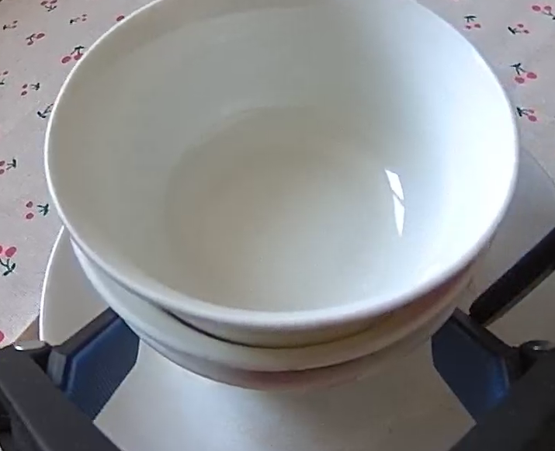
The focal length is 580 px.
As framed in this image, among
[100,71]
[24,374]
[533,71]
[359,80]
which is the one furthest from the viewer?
[533,71]

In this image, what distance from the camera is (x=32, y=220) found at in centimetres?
26.0

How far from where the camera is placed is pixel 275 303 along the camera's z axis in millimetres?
144

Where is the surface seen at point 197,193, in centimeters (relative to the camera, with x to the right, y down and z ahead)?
(-2.1, -0.8, 15.4)

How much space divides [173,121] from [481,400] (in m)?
0.10

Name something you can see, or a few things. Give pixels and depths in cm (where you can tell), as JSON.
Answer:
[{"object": "top bowl", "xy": [286, 168], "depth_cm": 15.9}, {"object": "white plate", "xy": [549, 278]}]

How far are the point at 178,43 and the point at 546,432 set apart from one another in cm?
12.5

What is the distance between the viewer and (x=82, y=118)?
0.13 meters

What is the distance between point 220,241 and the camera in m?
0.15

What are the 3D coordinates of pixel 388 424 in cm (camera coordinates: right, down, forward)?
(3.6, 6.5, 17.9)

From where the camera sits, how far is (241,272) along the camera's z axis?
148 millimetres

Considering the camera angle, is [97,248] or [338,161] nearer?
[97,248]

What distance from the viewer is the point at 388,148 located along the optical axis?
15.6 cm

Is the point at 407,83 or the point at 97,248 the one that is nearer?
the point at 97,248

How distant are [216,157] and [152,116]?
0.87 inches

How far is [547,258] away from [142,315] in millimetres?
92

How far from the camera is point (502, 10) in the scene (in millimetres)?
320

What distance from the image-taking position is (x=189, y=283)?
14.2 cm
